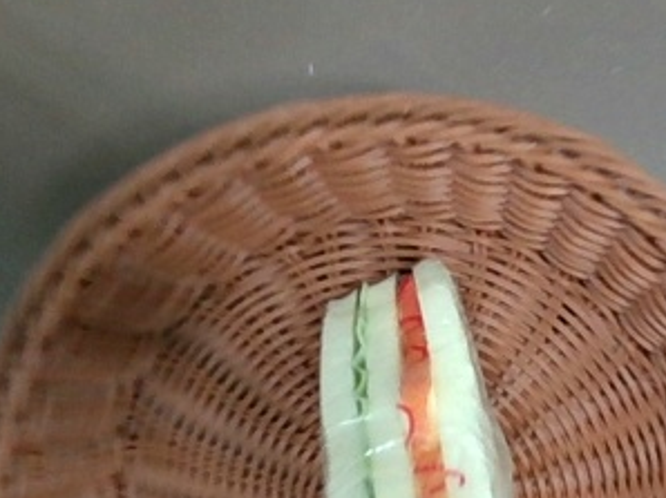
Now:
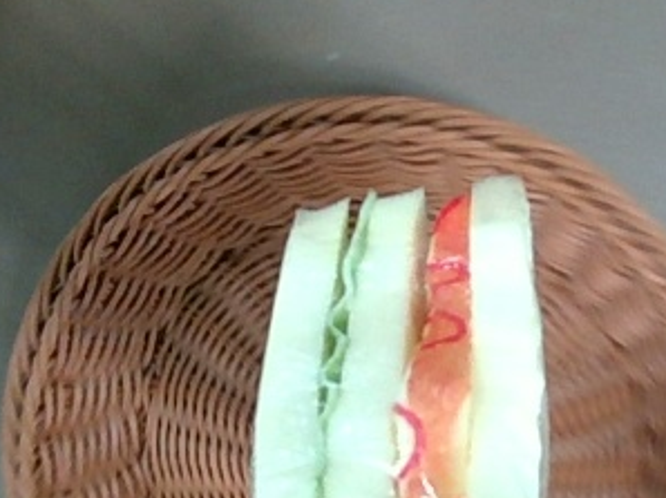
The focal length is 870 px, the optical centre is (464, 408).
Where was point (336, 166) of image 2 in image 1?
[334, 177]
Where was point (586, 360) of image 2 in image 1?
[613, 370]
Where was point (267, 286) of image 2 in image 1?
[257, 324]
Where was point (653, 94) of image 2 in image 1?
[655, 86]
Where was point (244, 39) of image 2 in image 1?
[212, 56]
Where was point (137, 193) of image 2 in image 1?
[111, 220]
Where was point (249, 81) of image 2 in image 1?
[220, 101]
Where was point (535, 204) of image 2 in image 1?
[554, 201]
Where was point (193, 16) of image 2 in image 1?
[153, 36]
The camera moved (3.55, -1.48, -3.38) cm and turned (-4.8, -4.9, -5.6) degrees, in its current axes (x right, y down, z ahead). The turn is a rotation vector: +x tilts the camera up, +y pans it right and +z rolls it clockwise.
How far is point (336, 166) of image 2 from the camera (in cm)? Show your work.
Match in image 1: (334, 177)
Lens distortion: small
Without the rotation = (334, 177) rotated by (4.8, 4.9, 5.6) degrees = (434, 91)
Parallax in x = 434 − 336 = 98 px
Pixels from centre = 434 − 464 = -30 px
Depth = (focal length × move right − pixels from centre × move ahead) ÷ parallax = (870 × 3.55 − (-30) × (-3.38)) ÷ 98 = (3088.5 − 101.4) ÷ 98 = 2987.1 ÷ 98 = 30.5 cm
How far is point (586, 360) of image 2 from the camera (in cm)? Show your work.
Match in image 1: (613, 370)
Lens distortion: small
Without the rotation = (613, 370) rotated by (4.8, 4.9, 5.6) degrees = (699, 314)
Parallax in x = 699 − 586 = 113 px
Pixels from centre = 699 − 464 = 235 px
Depth = (focal length × move right − pixels from centre × move ahead) ÷ parallax = (870 × 3.55 − 235 × (-3.38)) ÷ 113 = (3088.5 − (-794.3)) ÷ 113 = 3882.8 ÷ 113 = 34.4 cm
